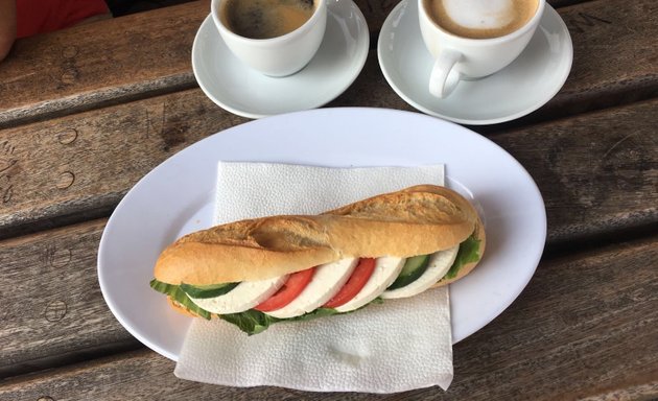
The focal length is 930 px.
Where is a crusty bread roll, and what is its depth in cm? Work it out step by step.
Position in the image: (324, 238)
Endpoints: (155, 266), (477, 216)
Size in pixels = sqrt((477 - 155)**2 + (266 - 216)**2) = 326 px
True size ~ 22.8 cm
Depth = focal length * true size / size in pixels = 930 * 22.8 / 326 = 65.0 cm
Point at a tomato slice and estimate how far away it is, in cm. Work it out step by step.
Position in the image: (287, 290)
Endpoints: (261, 311), (314, 268)
Size in pixels = sqrt((314 - 261)**2 + (311 - 268)**2) = 68 px
True size ~ 4.8 cm
Depth = focal length * true size / size in pixels = 930 * 4.8 / 68 = 65.6 cm
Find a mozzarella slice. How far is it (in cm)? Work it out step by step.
Position in the image: (241, 296)
Endpoints: (201, 307), (286, 279)
Size in pixels = sqrt((286 - 201)**2 + (307 - 279)**2) = 89 px
True size ~ 6.3 cm
Depth = focal length * true size / size in pixels = 930 * 6.3 / 89 = 65.8 cm
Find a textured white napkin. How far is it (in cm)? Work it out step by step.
Position in the image: (331, 339)
Endpoints: (250, 164), (373, 392)
Size in pixels = sqrt((373 - 250)**2 + (392 - 164)**2) = 259 px
True size ~ 18.1 cm
Depth = focal length * true size / size in pixels = 930 * 18.1 / 259 = 65.0 cm
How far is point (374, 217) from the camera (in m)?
0.658
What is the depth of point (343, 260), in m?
0.647
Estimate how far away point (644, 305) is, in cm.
65.1
